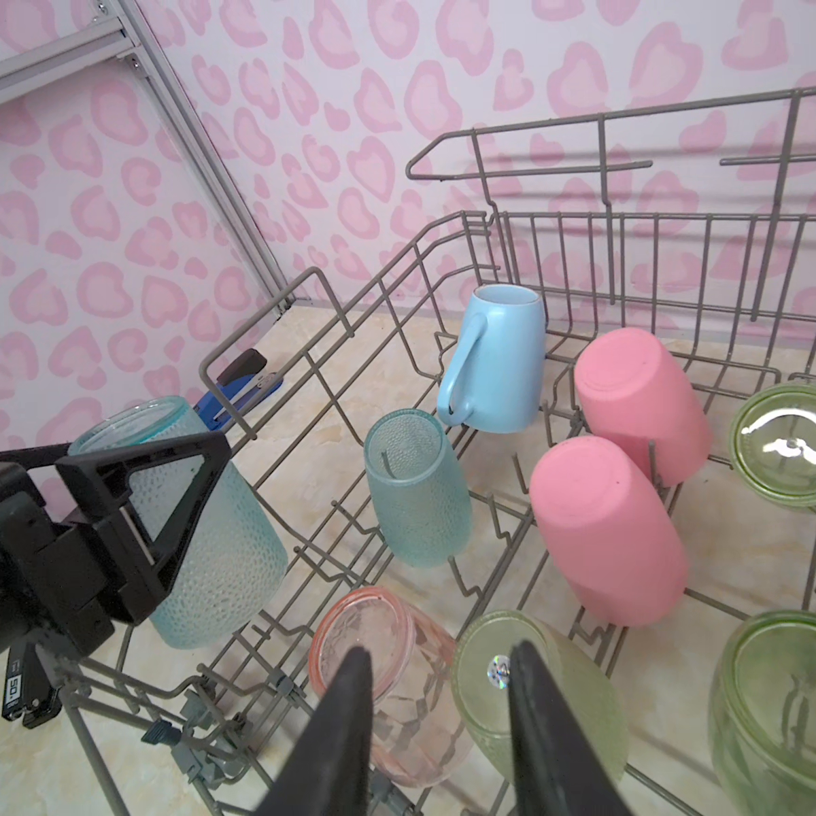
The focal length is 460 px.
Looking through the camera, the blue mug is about 38 centimetres away.
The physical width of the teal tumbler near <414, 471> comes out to 7 centimetres.
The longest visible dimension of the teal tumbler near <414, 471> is 12 centimetres.
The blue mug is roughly 8 centimetres across.
